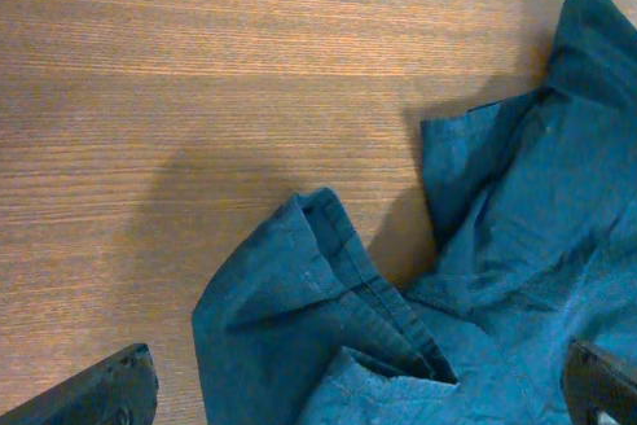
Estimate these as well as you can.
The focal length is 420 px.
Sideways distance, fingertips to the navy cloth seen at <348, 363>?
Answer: 5 millimetres left
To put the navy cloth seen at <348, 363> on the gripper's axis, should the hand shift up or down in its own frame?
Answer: down
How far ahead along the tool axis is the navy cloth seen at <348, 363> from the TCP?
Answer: about 65 millimetres
